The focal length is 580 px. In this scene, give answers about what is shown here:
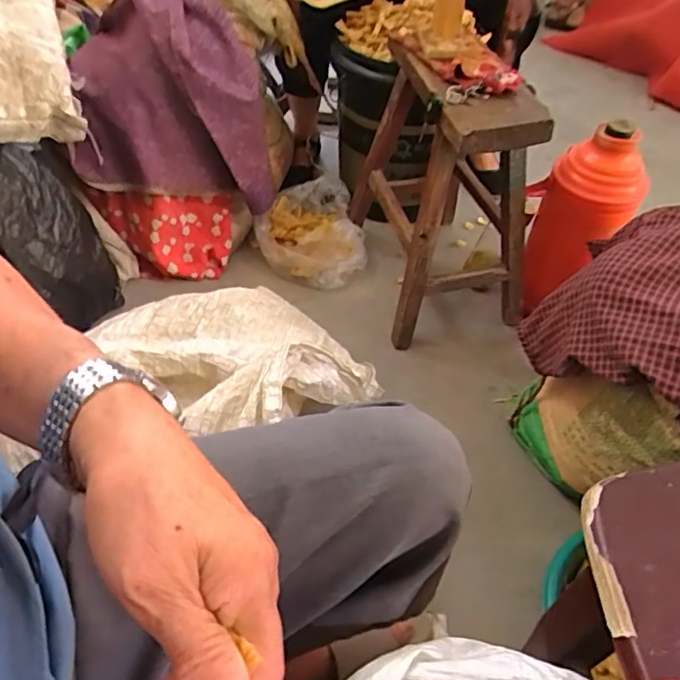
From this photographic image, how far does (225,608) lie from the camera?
22.1 cm

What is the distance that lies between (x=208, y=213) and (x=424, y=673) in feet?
3.25

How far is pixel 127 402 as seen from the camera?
0.837ft

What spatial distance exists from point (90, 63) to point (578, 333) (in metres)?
0.93

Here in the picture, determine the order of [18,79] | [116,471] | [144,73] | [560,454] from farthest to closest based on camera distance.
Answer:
[144,73]
[560,454]
[18,79]
[116,471]

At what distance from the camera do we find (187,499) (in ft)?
0.75

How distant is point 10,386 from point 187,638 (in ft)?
0.47

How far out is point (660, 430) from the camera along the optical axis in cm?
67.0

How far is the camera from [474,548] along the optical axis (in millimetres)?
827

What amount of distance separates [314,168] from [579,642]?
3.879ft

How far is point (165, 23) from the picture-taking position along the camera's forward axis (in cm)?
94.0

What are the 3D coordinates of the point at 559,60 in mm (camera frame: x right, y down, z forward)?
(735, -936, 1935)

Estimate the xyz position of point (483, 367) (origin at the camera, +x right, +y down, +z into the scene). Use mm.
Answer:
(267, 51, 1077)

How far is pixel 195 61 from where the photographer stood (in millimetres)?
958

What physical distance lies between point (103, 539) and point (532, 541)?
2.402 feet

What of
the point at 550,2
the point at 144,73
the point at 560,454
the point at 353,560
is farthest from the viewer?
the point at 550,2

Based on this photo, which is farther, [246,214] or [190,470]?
[246,214]

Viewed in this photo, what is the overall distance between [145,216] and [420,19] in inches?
24.65

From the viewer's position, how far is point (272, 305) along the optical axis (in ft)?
2.79

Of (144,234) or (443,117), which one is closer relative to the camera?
(443,117)

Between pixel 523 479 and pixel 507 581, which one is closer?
pixel 507 581

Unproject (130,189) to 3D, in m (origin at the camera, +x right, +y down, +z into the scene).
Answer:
(-0.399, -0.287, 1.095)

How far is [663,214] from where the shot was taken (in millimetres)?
767
